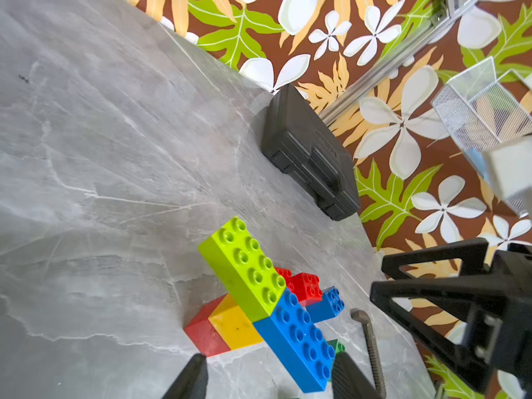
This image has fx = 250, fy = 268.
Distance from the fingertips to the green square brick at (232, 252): 8.2cm.
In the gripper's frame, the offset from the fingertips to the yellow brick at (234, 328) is 2.6cm to the left, 6.5cm down and 7.7cm forward.
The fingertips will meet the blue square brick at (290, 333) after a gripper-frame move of 1.4cm to the right, 5.3cm down and 6.2cm forward.
